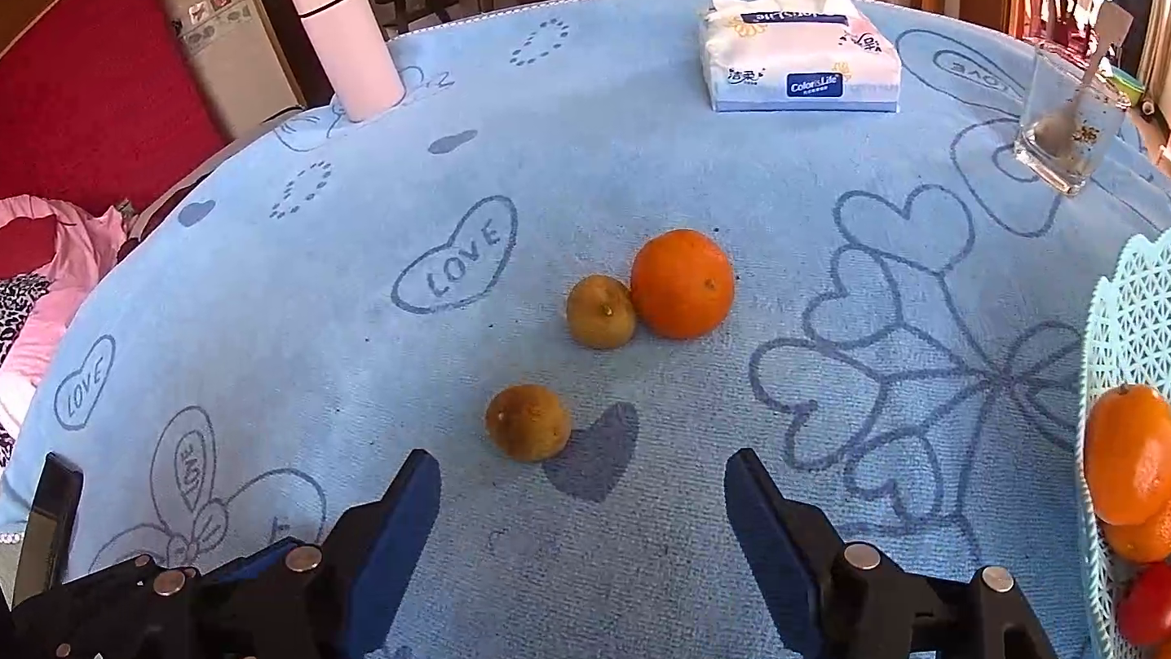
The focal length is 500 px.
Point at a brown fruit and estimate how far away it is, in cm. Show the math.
Position in the image: (529, 422)
Edges: (484, 423), (572, 423)
Span in pixels = 572 − 484 = 88 px
Physical span ≈ 2.9 cm
Depth = focal length × physical span ÷ span in pixels = 500 × 2.9 ÷ 88 = 16.5 cm
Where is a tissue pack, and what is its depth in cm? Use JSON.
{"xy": [801, 61], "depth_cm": 24.5}
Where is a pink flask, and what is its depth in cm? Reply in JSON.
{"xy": [348, 41], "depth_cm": 36.6}
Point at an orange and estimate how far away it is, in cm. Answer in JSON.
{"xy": [682, 283], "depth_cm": 16.9}
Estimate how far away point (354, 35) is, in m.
0.366
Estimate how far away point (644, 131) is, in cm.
28.1
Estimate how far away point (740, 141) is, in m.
0.256
